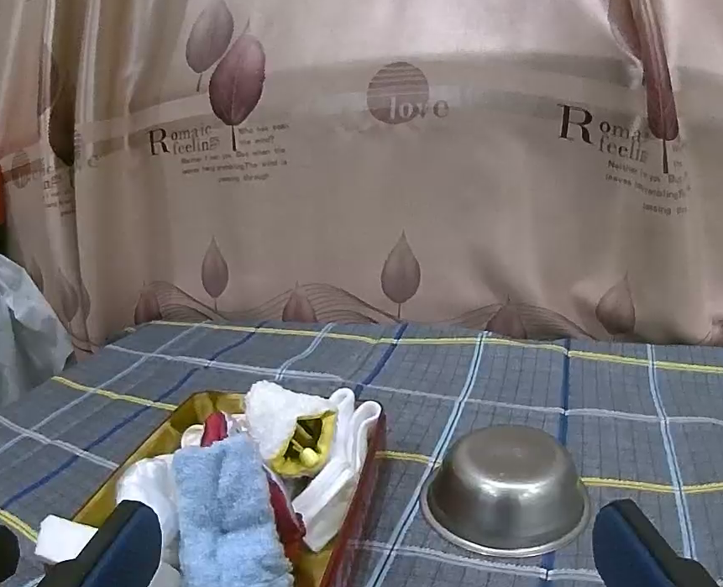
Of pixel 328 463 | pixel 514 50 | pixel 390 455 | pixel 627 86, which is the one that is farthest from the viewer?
pixel 514 50

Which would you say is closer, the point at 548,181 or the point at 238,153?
the point at 548,181

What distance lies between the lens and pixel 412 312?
0.676 meters

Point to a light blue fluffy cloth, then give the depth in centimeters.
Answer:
(230, 530), 26.2 centimeters

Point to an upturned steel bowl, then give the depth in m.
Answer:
(507, 494), 0.307 m

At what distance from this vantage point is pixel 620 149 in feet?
1.709

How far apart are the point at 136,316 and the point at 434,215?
1.704ft

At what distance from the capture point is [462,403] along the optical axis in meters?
0.493

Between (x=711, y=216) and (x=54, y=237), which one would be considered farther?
(x=54, y=237)

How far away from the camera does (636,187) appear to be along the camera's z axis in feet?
1.704

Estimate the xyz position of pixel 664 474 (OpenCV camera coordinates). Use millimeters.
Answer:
(250, 142, 354)

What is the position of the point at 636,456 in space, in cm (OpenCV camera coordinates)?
(23.6, 13.4, 38.1)

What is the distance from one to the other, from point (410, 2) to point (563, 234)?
34.5 centimetres

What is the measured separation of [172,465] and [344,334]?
40.8 cm

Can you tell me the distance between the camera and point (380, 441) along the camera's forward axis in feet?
1.247

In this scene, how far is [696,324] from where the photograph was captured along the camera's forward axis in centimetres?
53.3

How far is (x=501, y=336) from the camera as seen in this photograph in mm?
614

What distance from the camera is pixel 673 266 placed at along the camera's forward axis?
20.64 inches

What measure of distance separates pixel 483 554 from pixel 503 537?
17 millimetres
